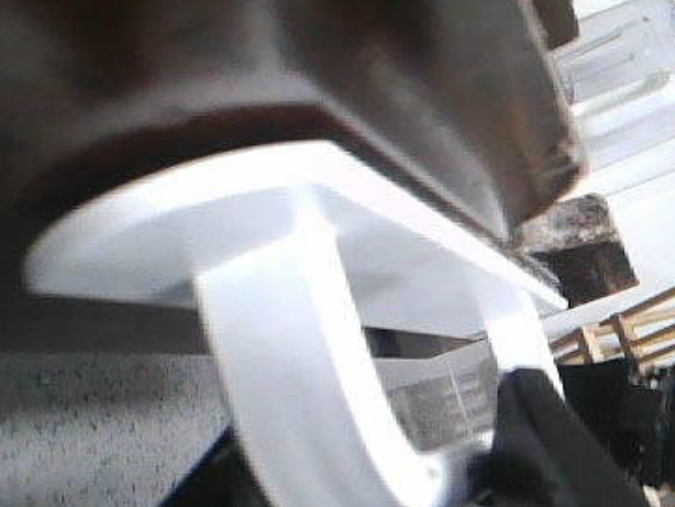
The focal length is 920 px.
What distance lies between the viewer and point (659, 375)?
0.511 m

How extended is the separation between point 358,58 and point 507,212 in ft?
0.215

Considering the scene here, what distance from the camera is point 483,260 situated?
127mm

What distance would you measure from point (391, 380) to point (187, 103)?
0.422 ft

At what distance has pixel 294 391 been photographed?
3.22 inches

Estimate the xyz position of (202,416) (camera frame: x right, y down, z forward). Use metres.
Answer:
(-0.059, 0.071, 0.419)

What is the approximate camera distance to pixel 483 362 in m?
0.187

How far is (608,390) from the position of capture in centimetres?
49.4

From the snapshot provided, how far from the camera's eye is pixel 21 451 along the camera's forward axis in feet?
1.013

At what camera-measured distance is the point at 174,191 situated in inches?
2.70

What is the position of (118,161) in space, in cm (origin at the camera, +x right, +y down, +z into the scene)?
(-1.6, -0.7, 6.7)

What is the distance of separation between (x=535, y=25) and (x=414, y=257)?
0.130ft

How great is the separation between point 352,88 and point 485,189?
0.045 meters

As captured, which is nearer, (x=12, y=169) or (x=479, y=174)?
(x=12, y=169)

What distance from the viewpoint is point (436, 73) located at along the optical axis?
72 mm

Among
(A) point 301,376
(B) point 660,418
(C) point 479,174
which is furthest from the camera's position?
(B) point 660,418

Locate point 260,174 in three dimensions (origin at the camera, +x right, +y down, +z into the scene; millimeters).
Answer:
(-6, -6, 70)

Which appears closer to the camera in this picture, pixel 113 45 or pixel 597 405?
pixel 113 45

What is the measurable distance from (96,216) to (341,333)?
2.4 centimetres

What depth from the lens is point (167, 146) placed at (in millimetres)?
68

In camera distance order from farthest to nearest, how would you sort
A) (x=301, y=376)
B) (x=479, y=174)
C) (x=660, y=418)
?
1. (x=660, y=418)
2. (x=479, y=174)
3. (x=301, y=376)

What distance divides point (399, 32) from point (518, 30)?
0.039ft
